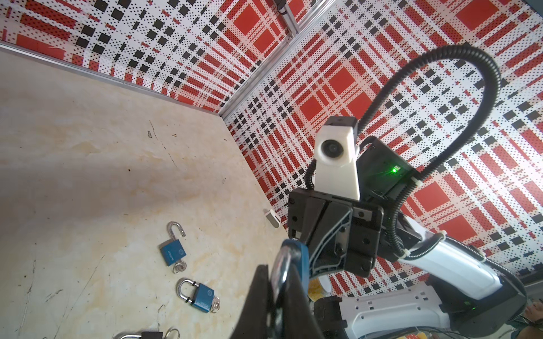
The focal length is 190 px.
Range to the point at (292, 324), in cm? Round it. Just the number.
6

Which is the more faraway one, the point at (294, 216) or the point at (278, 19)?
point at (278, 19)

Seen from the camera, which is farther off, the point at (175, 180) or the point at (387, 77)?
point at (387, 77)

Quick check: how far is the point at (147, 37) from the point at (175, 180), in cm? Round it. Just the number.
37

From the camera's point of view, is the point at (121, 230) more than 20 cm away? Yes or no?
Yes

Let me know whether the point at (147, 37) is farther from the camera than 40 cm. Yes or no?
Yes

